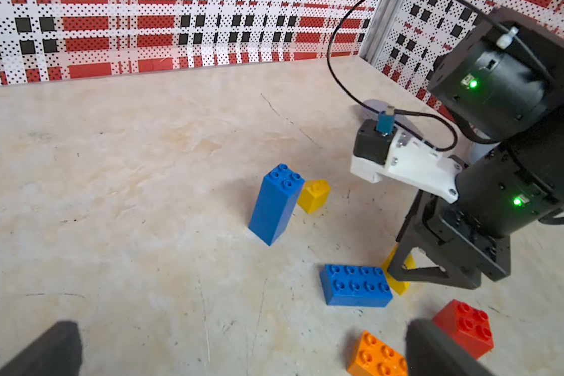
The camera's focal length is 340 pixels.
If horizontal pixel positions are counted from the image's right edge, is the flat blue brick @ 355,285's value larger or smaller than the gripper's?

smaller

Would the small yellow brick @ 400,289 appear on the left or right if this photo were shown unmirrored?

right

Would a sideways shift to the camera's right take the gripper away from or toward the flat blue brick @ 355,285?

toward

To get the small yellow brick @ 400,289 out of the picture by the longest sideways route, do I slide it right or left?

left

